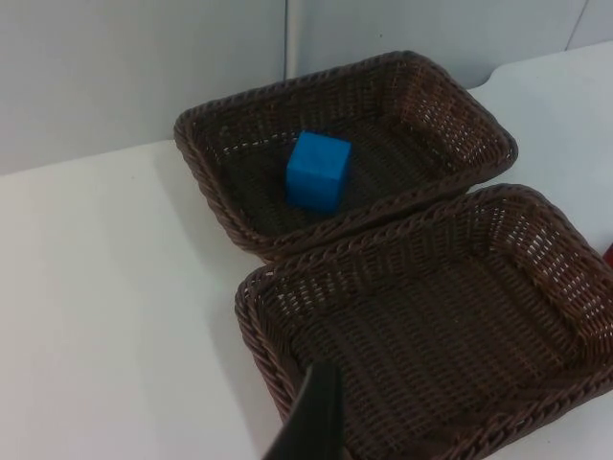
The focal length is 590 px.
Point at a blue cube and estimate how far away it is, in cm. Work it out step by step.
Location: (317, 170)
Edges: (307, 208), (325, 136)
Span in the image = √((325 − 307)² + (208 − 136)²) = 74 px
True span ≈ 7.0 cm
Depth = focal length × true span / span in the image = 590 × 7.0 / 74 = 55.8 cm
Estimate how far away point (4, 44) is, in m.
0.496
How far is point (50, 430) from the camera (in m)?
0.439
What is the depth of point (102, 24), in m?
0.517
